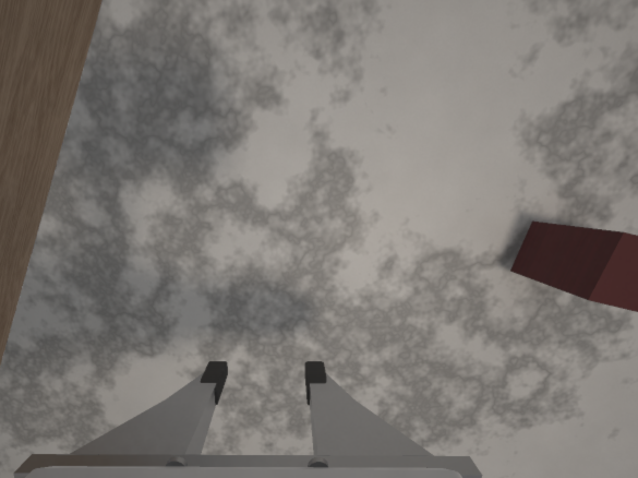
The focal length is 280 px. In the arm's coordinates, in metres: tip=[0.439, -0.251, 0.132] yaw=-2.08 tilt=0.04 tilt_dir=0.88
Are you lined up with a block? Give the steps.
Block: pixel (582, 262)
Where the gripper would land: (276, 316)
Gap right in the image ≈ 0.138 m
Gap up in the image ≈ 0.045 m
Image right, in the arm's axes = (cos(yaw), sin(yaw)) = (cos(-2.08), sin(-2.08)) = (-0.487, -0.873)
Image up, in the arm's axes = (-sin(yaw), cos(yaw)) = (0.873, -0.487)
Move = gap right × image right + gap up × image up = 0.138 × (-0.487, -0.873) + 0.045 × (0.873, -0.487) = (-0.028, -0.142) m
Goal = tip + move = (0.439, -0.251) + (-0.028, -0.142) = (0.411, -0.393) m
Distance to move = √((-0.028)² + (-0.142)²) = 0.145 m
Lined up (within 0.02 m)? 0.145 ≥ 0.02, so no
